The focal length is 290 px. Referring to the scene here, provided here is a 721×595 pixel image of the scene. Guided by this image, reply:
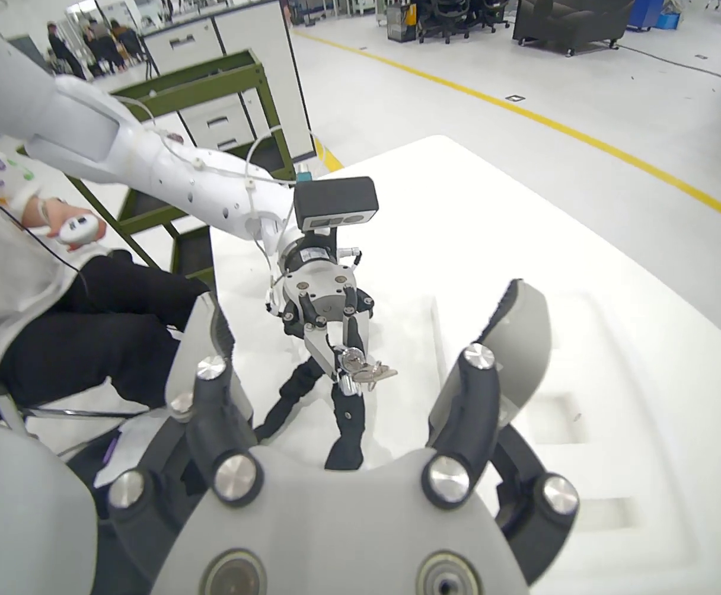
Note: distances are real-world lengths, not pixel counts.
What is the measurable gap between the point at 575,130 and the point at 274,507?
2.495 meters

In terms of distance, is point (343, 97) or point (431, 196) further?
point (343, 97)

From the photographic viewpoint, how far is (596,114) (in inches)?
72.08

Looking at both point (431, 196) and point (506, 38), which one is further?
point (506, 38)

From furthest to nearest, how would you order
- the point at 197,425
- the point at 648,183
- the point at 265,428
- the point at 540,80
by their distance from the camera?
the point at 540,80 > the point at 648,183 > the point at 265,428 > the point at 197,425

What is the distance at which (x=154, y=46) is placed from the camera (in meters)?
1.173

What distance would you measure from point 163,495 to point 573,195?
6.033 ft

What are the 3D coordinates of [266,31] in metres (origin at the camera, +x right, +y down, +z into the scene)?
(-0.496, -1.392, 1.335)

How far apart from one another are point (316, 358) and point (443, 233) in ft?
1.117

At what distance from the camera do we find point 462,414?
0.074 metres

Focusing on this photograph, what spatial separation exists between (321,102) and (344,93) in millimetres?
268

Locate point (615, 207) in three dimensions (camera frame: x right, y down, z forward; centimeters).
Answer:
(125.0, -43.9, 131.1)

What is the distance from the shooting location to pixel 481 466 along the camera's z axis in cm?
6.7

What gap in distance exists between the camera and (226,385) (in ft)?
0.273

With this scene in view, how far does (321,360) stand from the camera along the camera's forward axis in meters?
0.244

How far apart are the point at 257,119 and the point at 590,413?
1945 millimetres

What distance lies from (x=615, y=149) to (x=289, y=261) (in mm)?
2231

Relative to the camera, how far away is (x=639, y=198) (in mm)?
1320

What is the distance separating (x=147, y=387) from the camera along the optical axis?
528mm

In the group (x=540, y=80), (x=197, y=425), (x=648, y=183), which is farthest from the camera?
(x=540, y=80)

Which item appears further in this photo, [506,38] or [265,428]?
[506,38]

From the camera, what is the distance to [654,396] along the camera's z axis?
26.4 cm

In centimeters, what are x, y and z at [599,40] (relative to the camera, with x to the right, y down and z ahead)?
(251.6, -268.4, 256.1)
